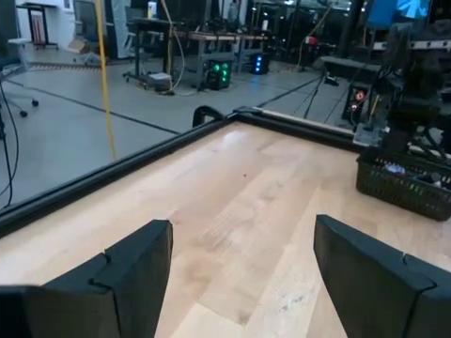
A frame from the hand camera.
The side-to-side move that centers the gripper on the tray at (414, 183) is 11.0in right.
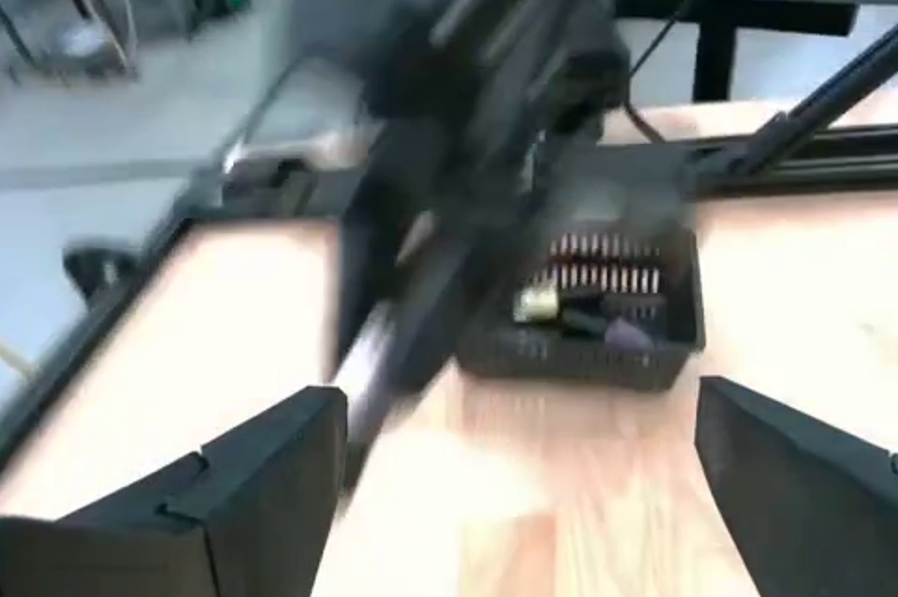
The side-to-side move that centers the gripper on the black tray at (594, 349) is 2.5in right.
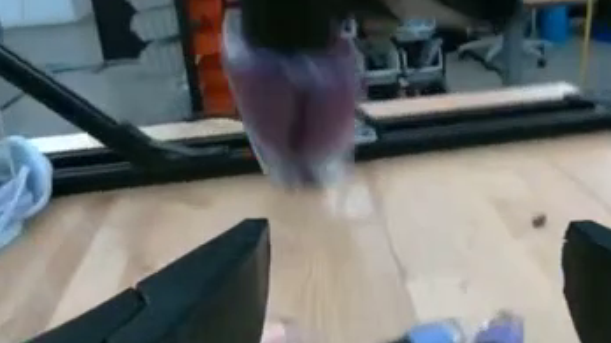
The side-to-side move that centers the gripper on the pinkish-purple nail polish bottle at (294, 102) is 0.9in left.
